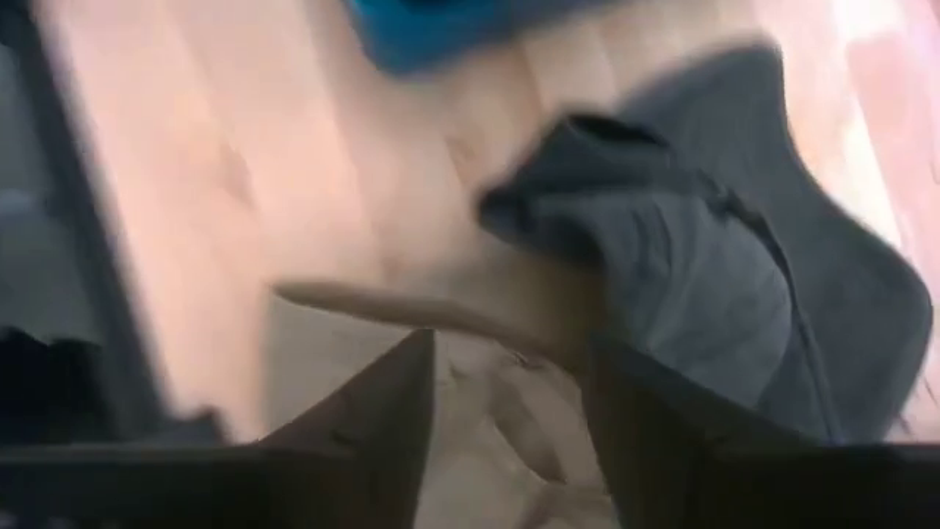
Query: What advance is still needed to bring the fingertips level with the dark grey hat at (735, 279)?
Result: 3.7 inches in the pointing direction.
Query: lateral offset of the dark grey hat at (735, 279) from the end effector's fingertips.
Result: It's 4.2 inches to the right.
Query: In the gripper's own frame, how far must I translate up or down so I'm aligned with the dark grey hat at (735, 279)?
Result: It's 0.8 inches down.
